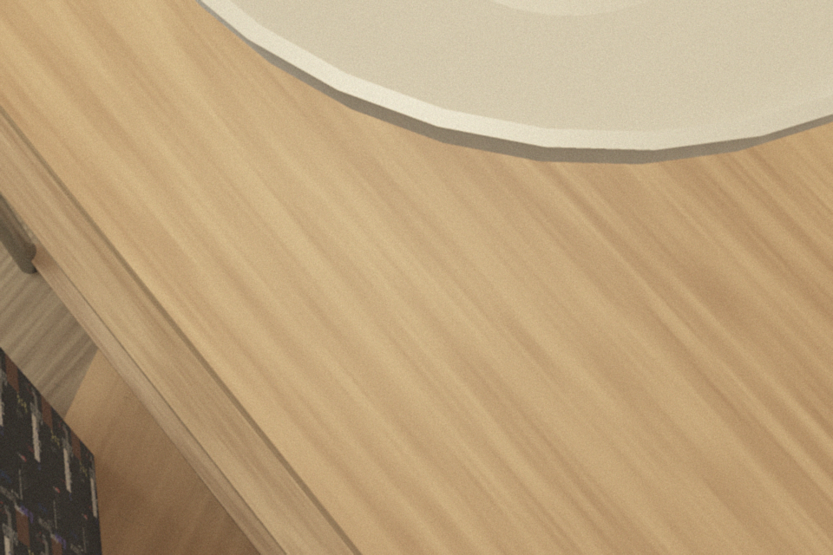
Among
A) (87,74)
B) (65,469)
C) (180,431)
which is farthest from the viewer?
(180,431)

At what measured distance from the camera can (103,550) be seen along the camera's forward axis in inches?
31.77

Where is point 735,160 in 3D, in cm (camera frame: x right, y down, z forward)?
(6.2, -2.3, 30.7)

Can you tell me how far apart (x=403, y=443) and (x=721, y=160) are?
8.4cm

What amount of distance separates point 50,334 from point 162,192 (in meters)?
0.562

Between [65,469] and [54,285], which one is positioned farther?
[54,285]

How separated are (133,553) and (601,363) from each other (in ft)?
1.828

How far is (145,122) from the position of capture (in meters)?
0.310

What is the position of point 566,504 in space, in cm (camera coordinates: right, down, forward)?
(2.7, 4.1, 28.5)

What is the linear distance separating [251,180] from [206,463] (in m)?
0.518

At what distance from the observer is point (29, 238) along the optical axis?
2.723 feet

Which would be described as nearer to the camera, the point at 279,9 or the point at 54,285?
the point at 279,9

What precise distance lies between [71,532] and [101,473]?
0.090 meters

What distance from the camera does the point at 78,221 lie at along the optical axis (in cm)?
57.6

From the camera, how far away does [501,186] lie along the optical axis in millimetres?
306

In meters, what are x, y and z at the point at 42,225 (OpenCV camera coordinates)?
(-0.136, -0.019, 0.575)

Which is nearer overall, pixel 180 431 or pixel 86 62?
pixel 86 62

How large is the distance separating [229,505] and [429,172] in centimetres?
51.9

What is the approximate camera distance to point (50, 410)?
2.372 feet

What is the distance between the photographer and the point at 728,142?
0.241m

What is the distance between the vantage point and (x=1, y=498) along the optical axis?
60.1 centimetres

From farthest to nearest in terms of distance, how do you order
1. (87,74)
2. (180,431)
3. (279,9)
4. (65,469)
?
(180,431)
(65,469)
(87,74)
(279,9)

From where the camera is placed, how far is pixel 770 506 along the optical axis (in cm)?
28.5
